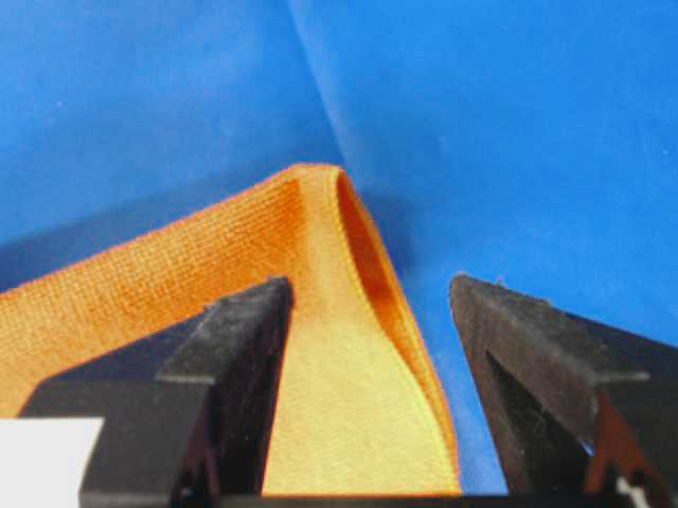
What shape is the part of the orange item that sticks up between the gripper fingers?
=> A pointed corner with a rounded tip
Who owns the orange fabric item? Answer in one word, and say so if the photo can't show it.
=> Unknown
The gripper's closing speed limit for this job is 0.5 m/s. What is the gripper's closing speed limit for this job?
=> The gripper's closing speed limit is 0.5 m/s.
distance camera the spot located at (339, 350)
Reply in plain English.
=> The distance from the camera to the spot located at (339, 350) is 24.6 cm.
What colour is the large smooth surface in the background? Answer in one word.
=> Blue
